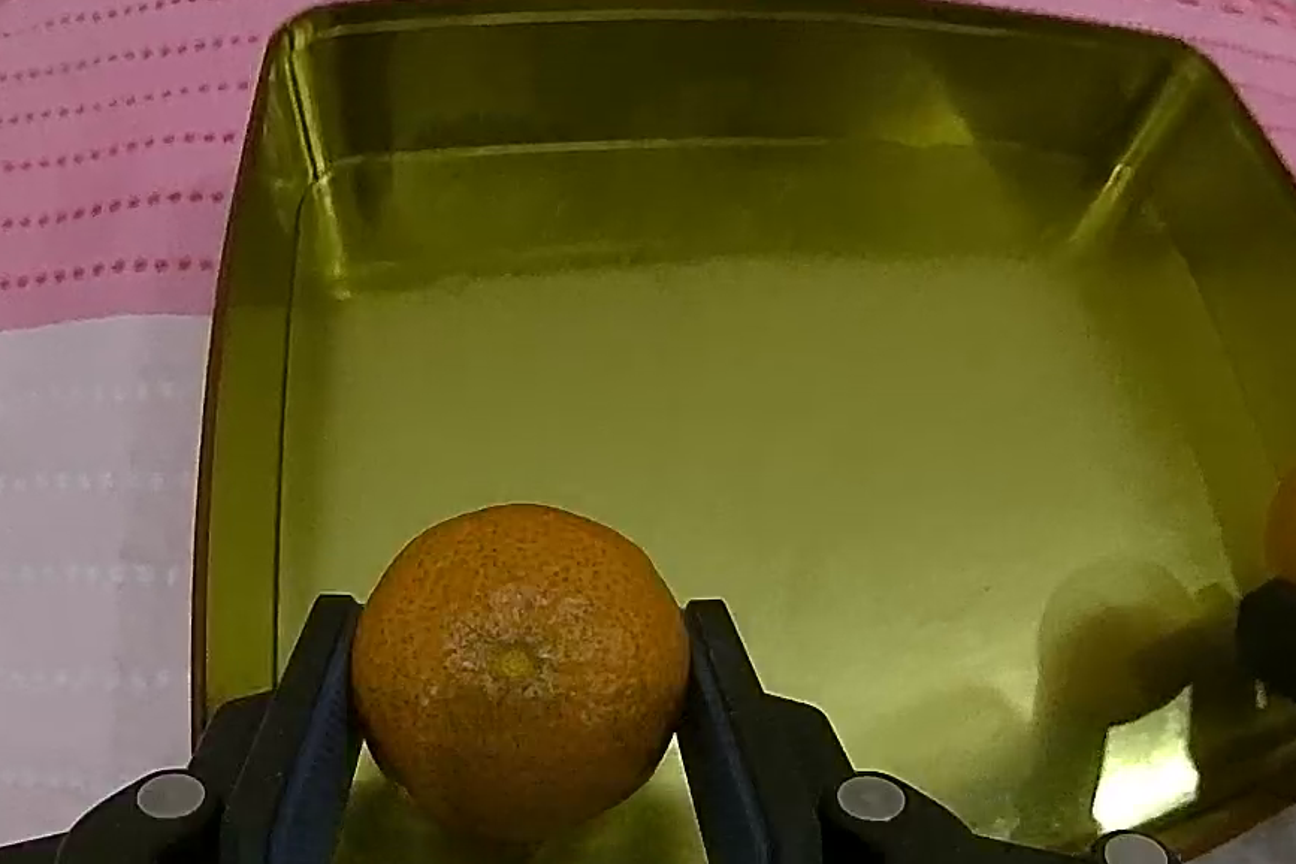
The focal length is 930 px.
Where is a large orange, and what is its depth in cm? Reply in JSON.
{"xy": [514, 640], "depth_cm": 9.8}
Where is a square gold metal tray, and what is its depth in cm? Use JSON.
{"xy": [946, 337], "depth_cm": 19.7}
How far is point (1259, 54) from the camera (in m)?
0.27
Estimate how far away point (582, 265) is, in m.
0.20
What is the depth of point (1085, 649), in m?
0.16
